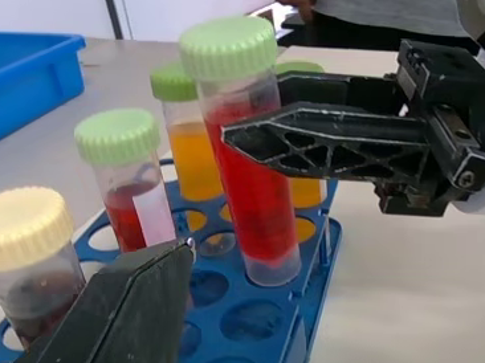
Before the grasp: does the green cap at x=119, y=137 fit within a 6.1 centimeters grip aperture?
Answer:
Yep.
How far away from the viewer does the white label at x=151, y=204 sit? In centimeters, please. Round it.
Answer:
24
